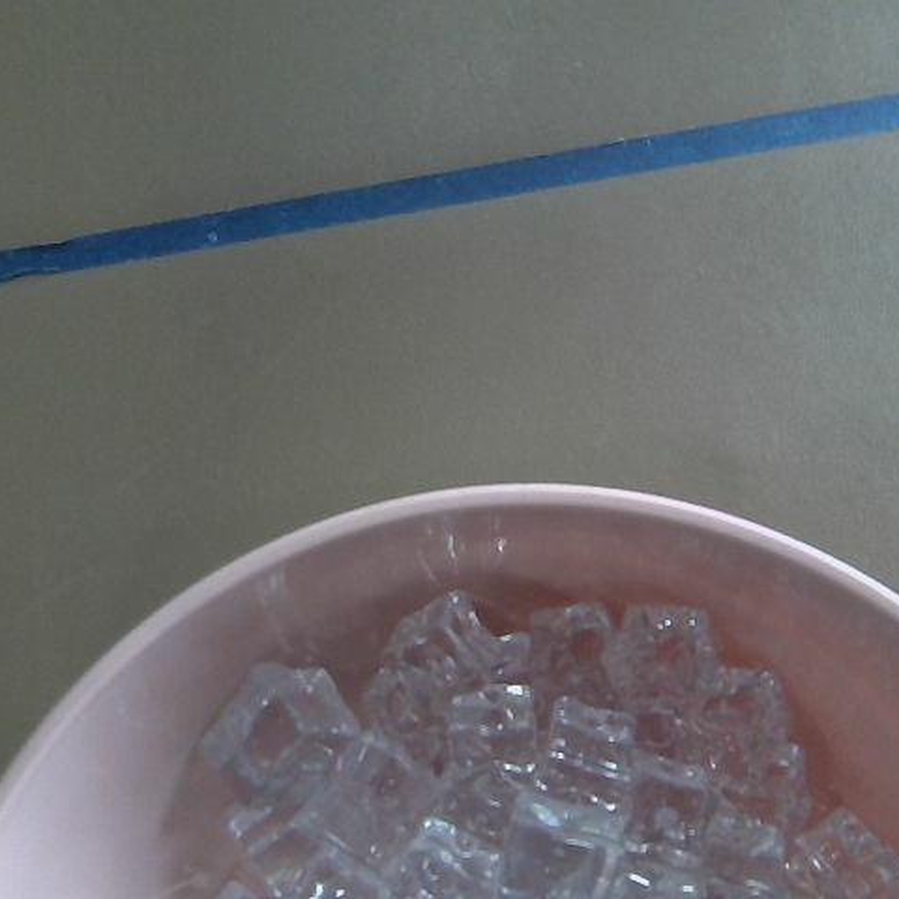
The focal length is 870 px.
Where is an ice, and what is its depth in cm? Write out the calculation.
Location: (280, 735)
Endpoints: (241, 788), (325, 673)
Apparent size = √((325 - 241)² + (788 - 673)²) = 142 px
Real size ≈ 3.1 cm
Distance = focal length × real size / apparent size = 870 × 3.1 / 142 = 19.0 cm
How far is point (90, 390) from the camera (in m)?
0.25
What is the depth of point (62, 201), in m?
0.26
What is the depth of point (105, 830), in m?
0.17
